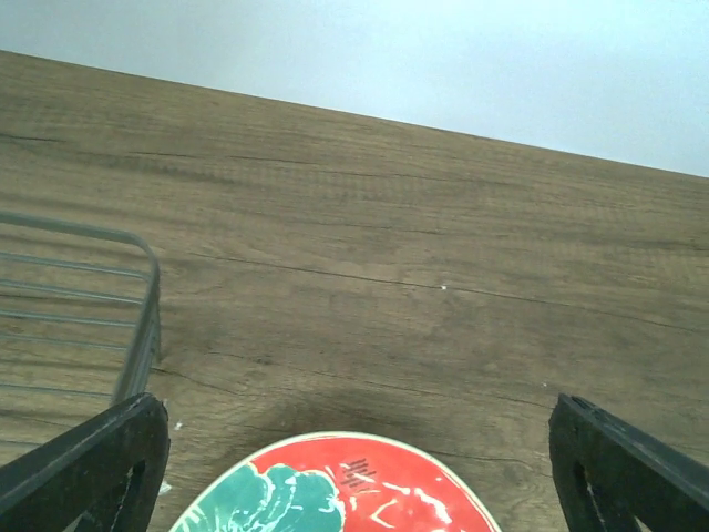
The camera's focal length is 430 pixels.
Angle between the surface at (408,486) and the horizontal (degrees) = 23
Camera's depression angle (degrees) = 64
